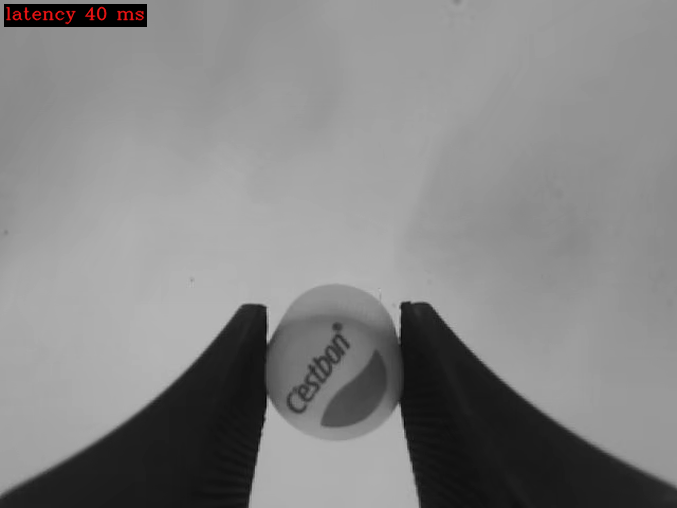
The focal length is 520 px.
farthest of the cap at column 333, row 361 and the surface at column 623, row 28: the surface at column 623, row 28
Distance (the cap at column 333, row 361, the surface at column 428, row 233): 8 centimetres
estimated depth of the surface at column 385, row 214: 17 centimetres
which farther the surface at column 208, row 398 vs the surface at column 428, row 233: the surface at column 428, row 233
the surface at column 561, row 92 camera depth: 16 centimetres
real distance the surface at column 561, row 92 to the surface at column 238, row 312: 12 centimetres
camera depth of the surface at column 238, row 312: 11 centimetres
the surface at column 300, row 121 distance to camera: 16 centimetres
